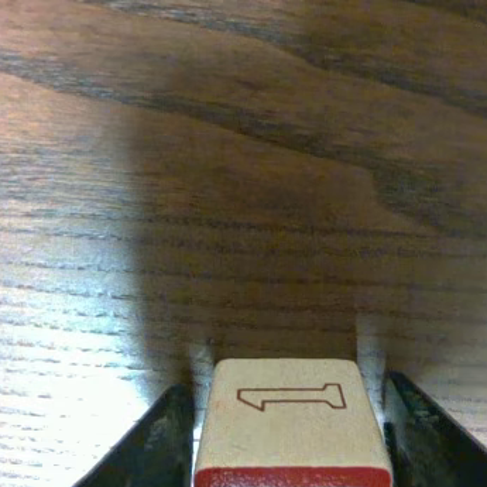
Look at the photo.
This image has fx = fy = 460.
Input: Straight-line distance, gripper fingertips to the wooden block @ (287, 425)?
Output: approximately 0.8 inches
